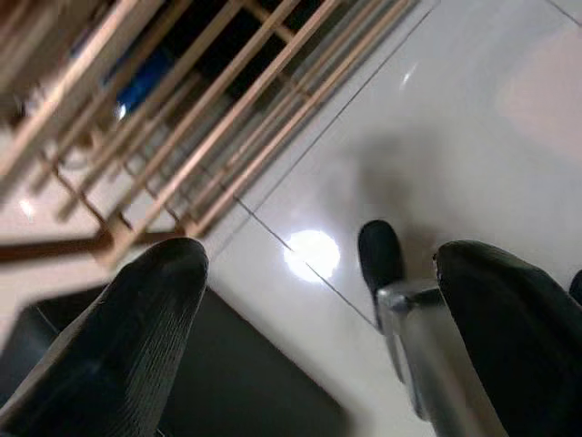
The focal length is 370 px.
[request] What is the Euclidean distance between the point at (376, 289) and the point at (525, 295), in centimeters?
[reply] roughly 57.5 centimeters
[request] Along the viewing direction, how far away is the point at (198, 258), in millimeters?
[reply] Estimated at 94 millimeters.
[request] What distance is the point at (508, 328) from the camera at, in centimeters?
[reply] I'd estimate 7.3 centimeters.
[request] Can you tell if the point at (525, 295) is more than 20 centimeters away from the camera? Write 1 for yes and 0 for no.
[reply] 0
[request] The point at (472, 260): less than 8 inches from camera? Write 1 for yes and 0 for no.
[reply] 1
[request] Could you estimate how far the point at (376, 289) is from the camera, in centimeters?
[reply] 62.6 centimeters or so.
